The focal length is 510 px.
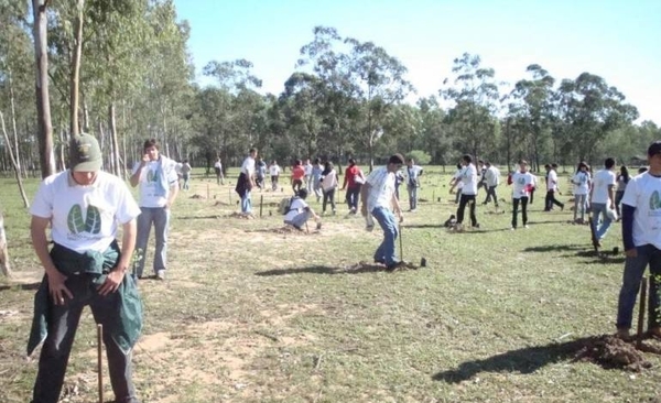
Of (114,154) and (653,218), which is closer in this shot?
(653,218)

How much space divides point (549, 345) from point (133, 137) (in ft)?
171

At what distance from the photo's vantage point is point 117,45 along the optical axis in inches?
575

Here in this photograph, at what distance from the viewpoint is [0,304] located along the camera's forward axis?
21.2ft

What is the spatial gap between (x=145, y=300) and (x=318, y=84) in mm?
44795

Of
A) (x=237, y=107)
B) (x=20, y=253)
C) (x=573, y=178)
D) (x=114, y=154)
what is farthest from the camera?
(x=237, y=107)

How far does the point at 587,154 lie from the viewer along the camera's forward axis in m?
60.3

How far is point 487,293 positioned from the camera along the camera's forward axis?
24.5ft

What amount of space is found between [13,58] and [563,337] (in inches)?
877

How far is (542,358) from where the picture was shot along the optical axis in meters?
5.07

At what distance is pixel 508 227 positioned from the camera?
573 inches

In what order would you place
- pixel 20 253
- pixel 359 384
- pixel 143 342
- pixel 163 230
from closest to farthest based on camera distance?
pixel 359 384
pixel 143 342
pixel 163 230
pixel 20 253

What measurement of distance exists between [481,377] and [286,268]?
194 inches

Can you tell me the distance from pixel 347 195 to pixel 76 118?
8.82 metres

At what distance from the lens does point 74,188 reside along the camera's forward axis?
3.37m

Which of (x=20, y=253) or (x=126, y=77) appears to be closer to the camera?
(x=20, y=253)

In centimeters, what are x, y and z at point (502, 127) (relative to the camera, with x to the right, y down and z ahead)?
(2240, -966, 6594)

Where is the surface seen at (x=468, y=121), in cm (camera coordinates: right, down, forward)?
(1502, -868, 5516)

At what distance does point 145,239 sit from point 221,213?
10.2 meters

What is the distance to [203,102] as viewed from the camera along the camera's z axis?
5194 cm

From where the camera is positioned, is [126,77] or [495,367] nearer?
[495,367]

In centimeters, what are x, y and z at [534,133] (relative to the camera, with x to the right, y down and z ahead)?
(2382, -790, 5916)

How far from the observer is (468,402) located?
4.15m
